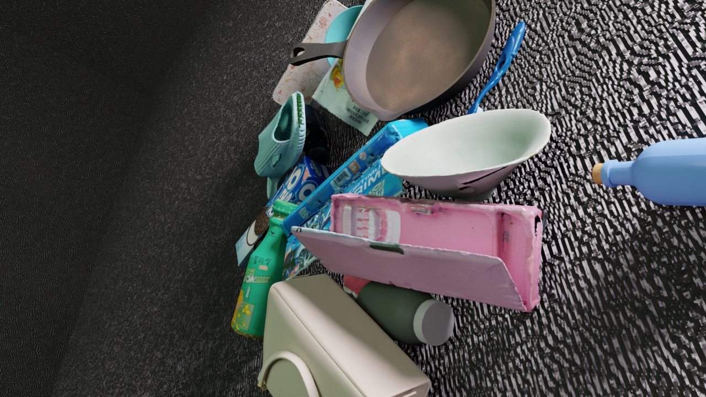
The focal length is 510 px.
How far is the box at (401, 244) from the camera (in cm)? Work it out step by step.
Opposite edges: (291, 233), (541, 249)
True span parallel to the image plane ≈ 23.7 cm
Span in pixels = √((541 - 291)² + (249 - 233)²) = 251 px
Distance from the camera = focal length × true span / span in pixels = 510 × 23.7 / 251 = 48.2 cm
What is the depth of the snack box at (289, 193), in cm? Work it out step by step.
Opposite edges: (327, 167), (237, 264)
True span parallel to the image plane ≈ 22.6 cm
Span in pixels = √((327 - 237)² + (264 - 167)²) = 132 px
Distance from the camera = focal length × true span / span in pixels = 510 × 22.6 / 132 = 87.3 cm
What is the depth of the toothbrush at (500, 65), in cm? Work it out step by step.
Opposite edges: (525, 22), (474, 113)
True span parallel to the image plane ≈ 12.3 cm
Span in pixels = √((525 - 474)² + (113 - 22)²) = 104 px
Distance from the camera = focal length × true span / span in pixels = 510 × 12.3 / 104 = 60.3 cm
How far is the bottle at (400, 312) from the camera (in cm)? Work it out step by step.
Opposite edges: (345, 291), (454, 315)
True span parallel to the image plane ≈ 11.7 cm
Span in pixels = √((454 - 345)² + (315 - 291)²) = 112 px
Distance from the camera = focal length × true span / span in pixels = 510 × 11.7 / 112 = 53.3 cm
